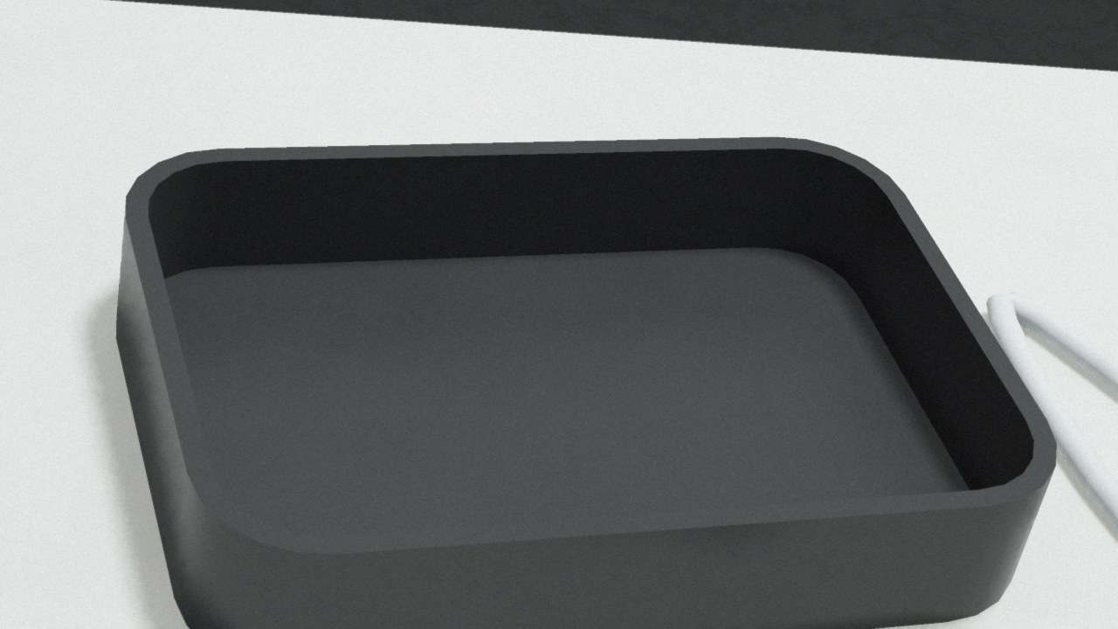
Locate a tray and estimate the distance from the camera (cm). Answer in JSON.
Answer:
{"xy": [566, 390], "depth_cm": 46.1}

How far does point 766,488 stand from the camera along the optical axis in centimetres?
44.9

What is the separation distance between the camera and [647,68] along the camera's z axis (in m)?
0.56

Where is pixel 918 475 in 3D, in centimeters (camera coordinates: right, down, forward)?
(6.6, 2.9, 45.9)

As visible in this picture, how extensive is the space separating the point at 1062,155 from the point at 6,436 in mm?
251

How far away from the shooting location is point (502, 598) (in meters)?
0.40

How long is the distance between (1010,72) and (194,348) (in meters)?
0.23

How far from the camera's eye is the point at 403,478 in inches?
17.12

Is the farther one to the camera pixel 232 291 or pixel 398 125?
pixel 398 125

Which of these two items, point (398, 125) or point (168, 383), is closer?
point (168, 383)

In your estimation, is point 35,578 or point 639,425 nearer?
point 35,578

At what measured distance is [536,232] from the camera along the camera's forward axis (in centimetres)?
48.9

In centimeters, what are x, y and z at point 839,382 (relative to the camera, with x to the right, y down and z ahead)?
(5.3, 1.3, 47.7)

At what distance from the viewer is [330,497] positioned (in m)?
0.43

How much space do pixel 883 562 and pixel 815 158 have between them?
10.4 cm

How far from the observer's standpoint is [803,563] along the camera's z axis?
41.3 centimetres

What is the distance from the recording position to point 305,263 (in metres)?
0.48

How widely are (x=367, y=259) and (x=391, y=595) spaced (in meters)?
0.11
